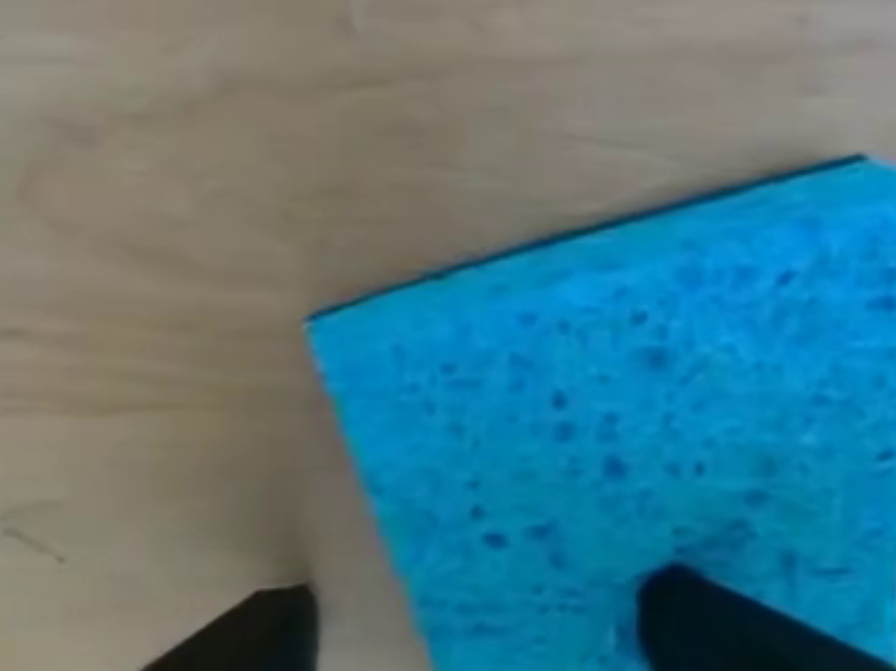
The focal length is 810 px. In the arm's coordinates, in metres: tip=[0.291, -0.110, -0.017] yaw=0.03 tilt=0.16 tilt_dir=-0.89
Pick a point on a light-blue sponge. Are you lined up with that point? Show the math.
Light-blue sponge: at (631, 394)
Going straight down, the gripper lands at: (476, 595)
Gap right in the picture ≈ 0.014 m
Gap up in the picture ≈ 0.034 m
Picture right, in the arm's axes = (cos(yaw), sin(yaw)) = (cos(0.03), sin(0.03)) = (1.000, 0.030)
Picture up, in the arm's axes = (-sin(yaw), cos(yaw)) = (-0.030, 1.000)
Move = gap right * picture right + gap up * picture up = 0.014 * (1.000, 0.030) + 0.034 * (-0.030, 1.000) = (0.013, 0.034) m
New position = tip + move = (0.291, -0.110) + (0.013, 0.034) = (0.304, -0.076) m
Length of the move = sqrt(0.013^2 + 0.034^2) = 0.036 m
Lined up (within 0.02 m)? 0.036 >= 0.02, so no
